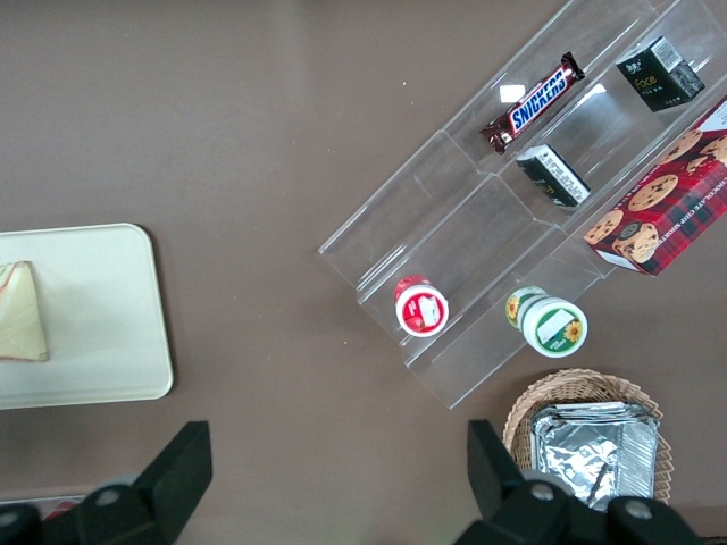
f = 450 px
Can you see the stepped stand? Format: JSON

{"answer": true}

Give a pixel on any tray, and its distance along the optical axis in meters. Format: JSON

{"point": [103, 329], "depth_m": 0.65}

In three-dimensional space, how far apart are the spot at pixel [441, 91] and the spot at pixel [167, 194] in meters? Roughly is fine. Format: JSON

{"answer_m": 0.39}

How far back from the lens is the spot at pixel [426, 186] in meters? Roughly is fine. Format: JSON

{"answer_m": 0.60}

